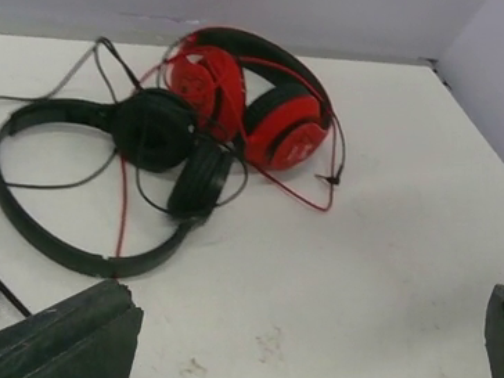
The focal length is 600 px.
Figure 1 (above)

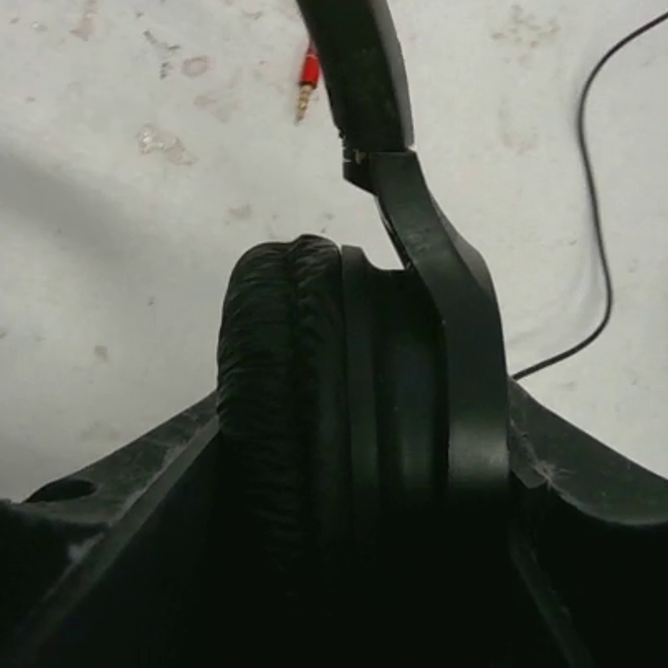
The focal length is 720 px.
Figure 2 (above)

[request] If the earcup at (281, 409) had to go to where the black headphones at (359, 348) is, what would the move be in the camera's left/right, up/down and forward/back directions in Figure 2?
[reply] Right 1.0 cm, up 0.8 cm, forward 0.1 cm
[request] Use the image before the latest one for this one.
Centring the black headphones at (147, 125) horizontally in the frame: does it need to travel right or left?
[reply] Right
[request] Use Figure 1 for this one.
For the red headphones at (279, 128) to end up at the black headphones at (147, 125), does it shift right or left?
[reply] Left
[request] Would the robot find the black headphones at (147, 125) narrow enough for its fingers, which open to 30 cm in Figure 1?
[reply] Yep
